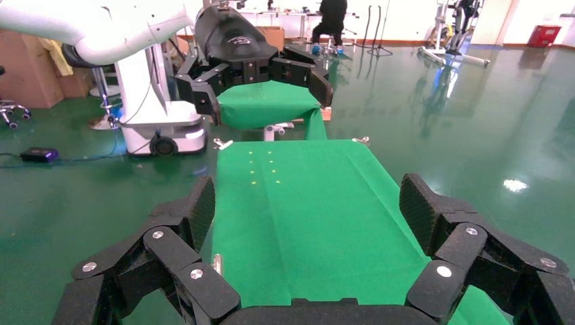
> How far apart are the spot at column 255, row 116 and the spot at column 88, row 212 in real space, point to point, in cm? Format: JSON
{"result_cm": 98.9}
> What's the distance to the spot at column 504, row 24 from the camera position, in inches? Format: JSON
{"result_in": 209.3}
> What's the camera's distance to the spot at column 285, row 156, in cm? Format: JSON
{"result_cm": 105.7}
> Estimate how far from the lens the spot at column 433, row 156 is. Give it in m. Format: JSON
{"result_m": 2.140}
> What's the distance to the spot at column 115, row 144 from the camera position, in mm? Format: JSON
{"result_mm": 2096}
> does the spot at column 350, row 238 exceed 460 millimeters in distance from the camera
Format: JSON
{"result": true}
